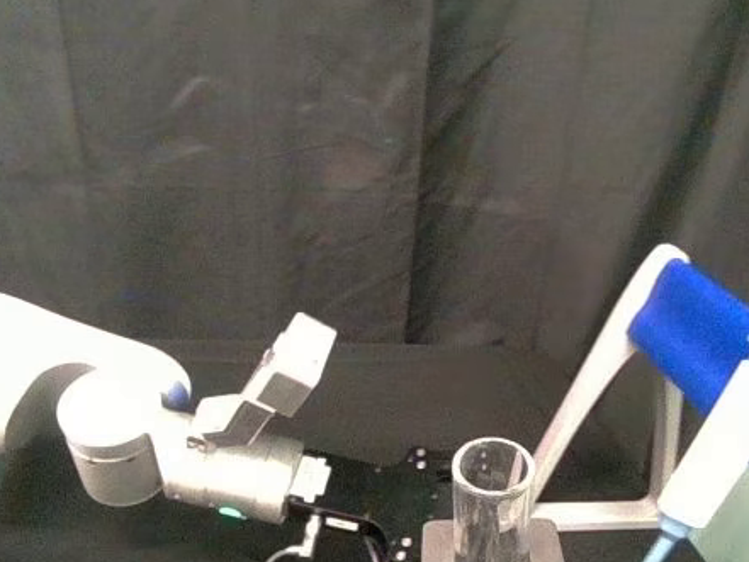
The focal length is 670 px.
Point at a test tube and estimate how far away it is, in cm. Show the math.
Position in the image: (491, 469)
Endpoints: (456, 557), (529, 557)
Size in the image = 529 − 456 = 73 px
Physical size ≈ 1.8 cm
Distance from the camera = focal length × physical size / size in the image = 670 × 1.8 / 73 = 16.5 cm
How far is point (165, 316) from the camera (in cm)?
83.3
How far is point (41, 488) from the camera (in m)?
0.57
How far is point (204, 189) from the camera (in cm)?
76.2
